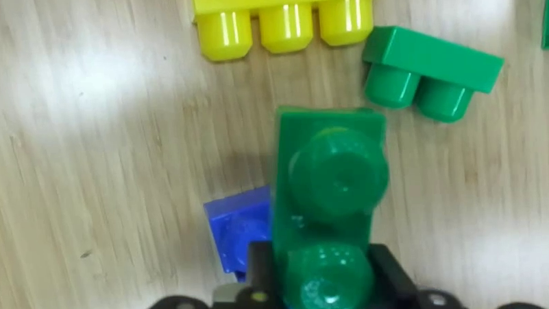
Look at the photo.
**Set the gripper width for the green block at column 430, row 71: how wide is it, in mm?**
38 mm

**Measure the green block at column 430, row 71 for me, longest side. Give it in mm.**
61 mm

